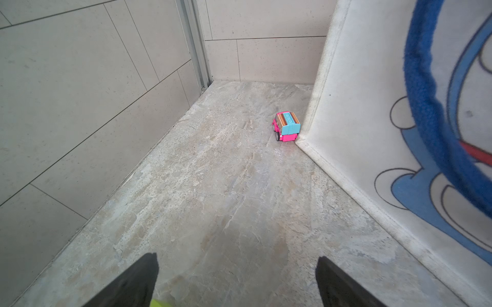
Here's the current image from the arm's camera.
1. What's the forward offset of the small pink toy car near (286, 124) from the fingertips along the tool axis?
16.2 cm
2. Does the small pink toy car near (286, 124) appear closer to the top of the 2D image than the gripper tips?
yes
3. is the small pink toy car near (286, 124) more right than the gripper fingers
yes
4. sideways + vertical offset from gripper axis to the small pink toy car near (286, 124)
right: 6.1 cm, up: 2.2 cm
